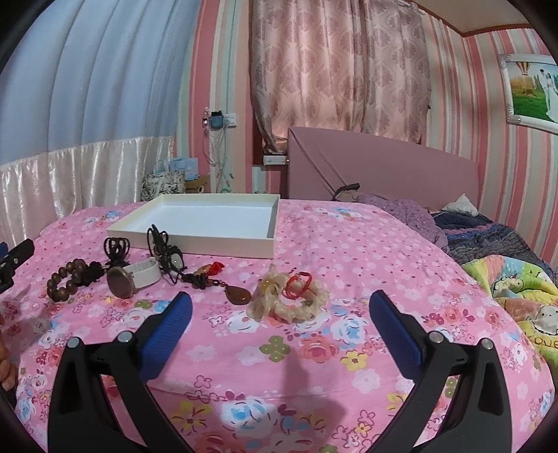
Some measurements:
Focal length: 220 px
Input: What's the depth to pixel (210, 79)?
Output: 44.2 inches
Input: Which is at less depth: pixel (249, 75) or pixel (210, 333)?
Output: pixel (210, 333)
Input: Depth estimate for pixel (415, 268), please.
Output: 11.3 inches
